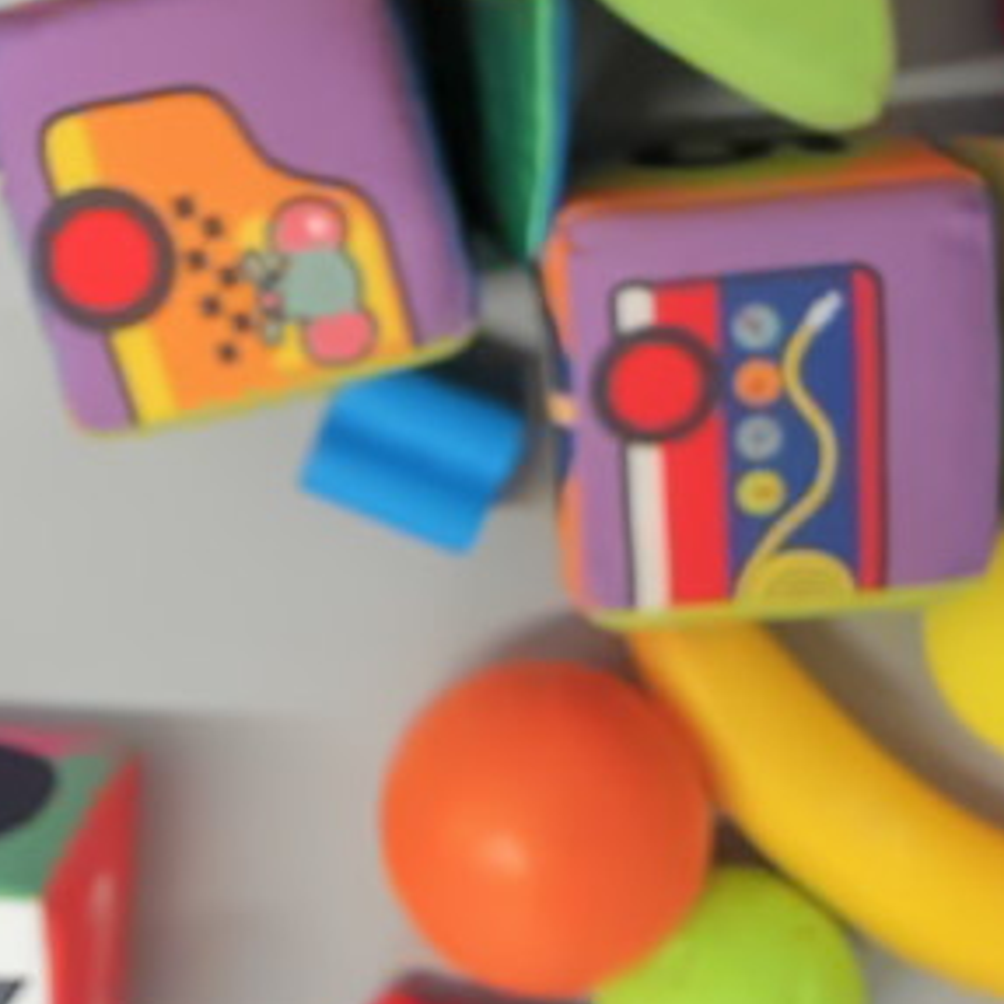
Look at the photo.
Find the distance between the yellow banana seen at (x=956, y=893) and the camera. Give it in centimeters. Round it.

40

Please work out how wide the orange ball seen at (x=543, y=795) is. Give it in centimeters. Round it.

7

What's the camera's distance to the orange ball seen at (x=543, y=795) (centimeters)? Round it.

36

